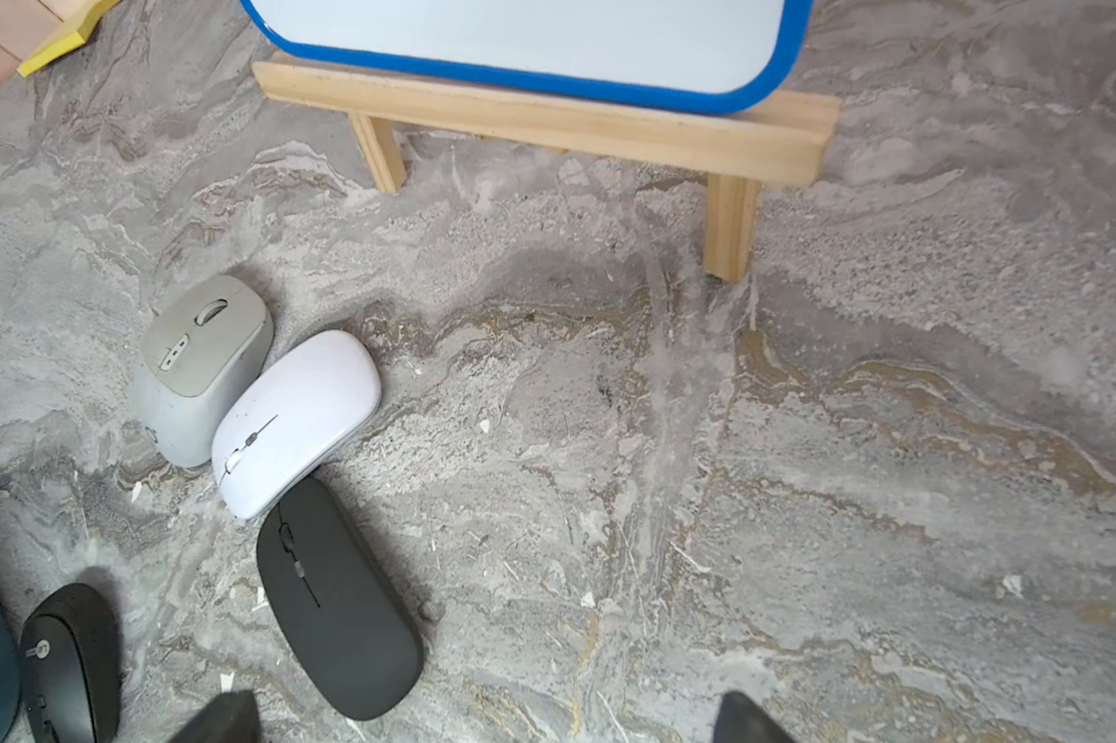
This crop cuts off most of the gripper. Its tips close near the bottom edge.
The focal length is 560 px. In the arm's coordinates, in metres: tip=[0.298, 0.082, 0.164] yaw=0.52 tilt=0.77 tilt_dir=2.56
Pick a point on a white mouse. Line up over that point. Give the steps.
White mouse: at (309, 400)
Going straight down, the gripper lands at: (638, 610)
Gap right in the image ≈ -0.157 m
Gap up in the image ≈ 0.090 m
Image right, in the arm's axes = (cos(yaw), sin(yaw)) = (cos(0.52), sin(0.52)) = (0.868, 0.497)
Image up, in the arm's axes = (-sin(yaw), cos(yaw)) = (-0.497, 0.868)
Move = gap right × image right + gap up × image up = -0.157 × (0.868, 0.497) + 0.090 × (-0.497, 0.868) = (-0.181, 0.000) m
Goal = tip + move = (0.298, 0.082) + (-0.181, 0.000) = (0.117, 0.082) m
Length of the move = √((-0.181)² + 0.000²) = 0.181 m
Already lined up (within 0.02 m)? 0.181 ≥ 0.02, so no
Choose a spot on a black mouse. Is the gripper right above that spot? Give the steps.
Black mouse: at (70, 653)
Going straight down, the gripper lands at: (638, 610)
Gap right in the image ≈ -0.322 m
Gap up in the image ≈ -0.038 m
Image right, in the arm's axes = (cos(yaw), sin(yaw)) = (cos(0.52), sin(0.52)) = (0.868, 0.497)
Image up, in the arm's axes = (-sin(yaw), cos(yaw)) = (-0.497, 0.868)
Move = gap right × image right + gap up × image up = -0.322 × (0.868, 0.497) + (-0.038) × (-0.497, 0.868) = (-0.261, -0.193) m
Goal = tip + move = (0.298, 0.082) + (-0.261, -0.193) = (0.037, -0.111) m
Length of the move = √((-0.261)² + (-0.193)²) = 0.325 m
Lined up (within 0.02 m)? 0.325 ≥ 0.02, so no
